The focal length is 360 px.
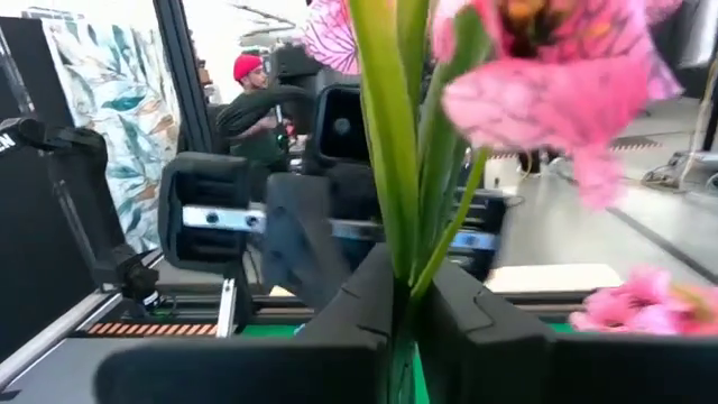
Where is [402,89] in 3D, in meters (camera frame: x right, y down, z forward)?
(0.010, -0.023, 0.077)

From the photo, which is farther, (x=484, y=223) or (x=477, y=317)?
(x=484, y=223)

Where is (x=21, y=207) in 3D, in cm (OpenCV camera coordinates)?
(-187.4, 3.9, 201.4)

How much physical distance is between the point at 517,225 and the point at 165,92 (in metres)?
2.980

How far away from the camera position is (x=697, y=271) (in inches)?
79.64

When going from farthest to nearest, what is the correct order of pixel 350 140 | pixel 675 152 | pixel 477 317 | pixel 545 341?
pixel 675 152, pixel 350 140, pixel 477 317, pixel 545 341

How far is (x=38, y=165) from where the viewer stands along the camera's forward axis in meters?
2.090

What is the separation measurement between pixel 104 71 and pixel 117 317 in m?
1.611

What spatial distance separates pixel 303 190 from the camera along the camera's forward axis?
0.677 feet

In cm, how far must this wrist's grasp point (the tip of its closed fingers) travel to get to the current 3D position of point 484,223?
13.4

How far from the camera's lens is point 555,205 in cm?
303.5

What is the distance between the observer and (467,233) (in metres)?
0.223

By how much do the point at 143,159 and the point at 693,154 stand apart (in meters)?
4.656

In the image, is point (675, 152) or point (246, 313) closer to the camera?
point (246, 313)

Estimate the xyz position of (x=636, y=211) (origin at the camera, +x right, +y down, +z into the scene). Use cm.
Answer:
(217.2, 8.8, 278.7)

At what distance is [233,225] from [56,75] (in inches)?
101.21

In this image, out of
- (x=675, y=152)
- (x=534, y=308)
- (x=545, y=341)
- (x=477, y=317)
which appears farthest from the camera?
(x=675, y=152)

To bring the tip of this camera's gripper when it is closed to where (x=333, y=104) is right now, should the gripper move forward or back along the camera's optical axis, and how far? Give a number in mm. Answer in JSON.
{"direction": "forward", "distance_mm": 155}

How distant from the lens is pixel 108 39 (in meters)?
2.375

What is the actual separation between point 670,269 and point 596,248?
0.388 meters

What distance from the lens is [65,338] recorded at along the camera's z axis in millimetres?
2198

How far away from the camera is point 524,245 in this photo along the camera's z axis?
2.521m

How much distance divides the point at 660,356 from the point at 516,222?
3080mm

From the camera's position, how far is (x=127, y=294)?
29.79 inches

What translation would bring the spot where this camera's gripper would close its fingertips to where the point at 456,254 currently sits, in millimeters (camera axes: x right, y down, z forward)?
(51, 15, 117)

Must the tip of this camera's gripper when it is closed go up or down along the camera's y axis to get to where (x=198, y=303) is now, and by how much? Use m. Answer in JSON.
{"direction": "down", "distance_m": 0.215}

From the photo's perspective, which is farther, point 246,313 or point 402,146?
point 246,313
